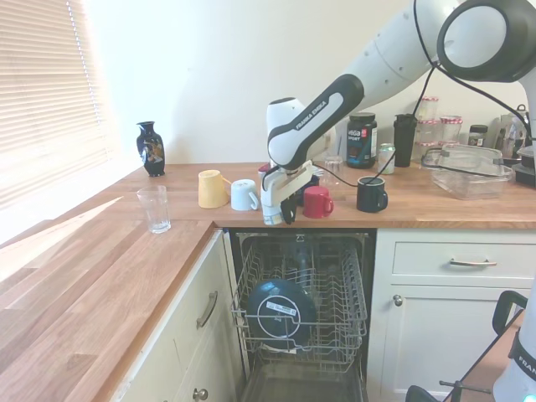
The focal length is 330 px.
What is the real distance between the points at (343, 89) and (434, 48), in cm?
15.1
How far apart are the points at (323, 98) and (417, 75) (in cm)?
16.3
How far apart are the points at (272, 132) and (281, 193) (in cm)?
20.2
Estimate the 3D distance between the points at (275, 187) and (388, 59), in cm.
39.3
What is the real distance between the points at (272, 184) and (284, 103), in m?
0.198
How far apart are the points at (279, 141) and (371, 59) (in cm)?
23.4
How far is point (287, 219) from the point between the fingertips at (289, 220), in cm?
1.4
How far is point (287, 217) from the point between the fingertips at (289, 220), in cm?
2.3
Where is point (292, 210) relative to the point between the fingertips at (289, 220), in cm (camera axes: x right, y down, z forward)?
0.8, -3.0, -2.1
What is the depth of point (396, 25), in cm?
54.5
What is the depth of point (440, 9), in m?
0.500
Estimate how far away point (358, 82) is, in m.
0.590
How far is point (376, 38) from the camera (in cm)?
58.5
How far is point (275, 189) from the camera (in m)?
0.854
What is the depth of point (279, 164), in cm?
73.5
